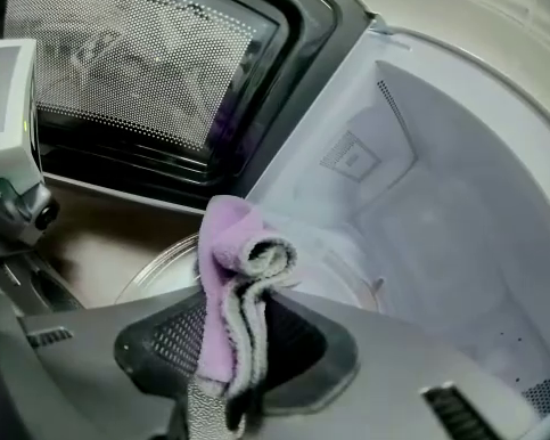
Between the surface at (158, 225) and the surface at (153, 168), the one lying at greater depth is the surface at (158, 225).
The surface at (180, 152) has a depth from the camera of 13.6cm.
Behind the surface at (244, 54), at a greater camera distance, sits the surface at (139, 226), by 5.7cm.
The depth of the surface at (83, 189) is 11.3cm.
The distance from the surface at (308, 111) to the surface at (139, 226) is 19.5cm.
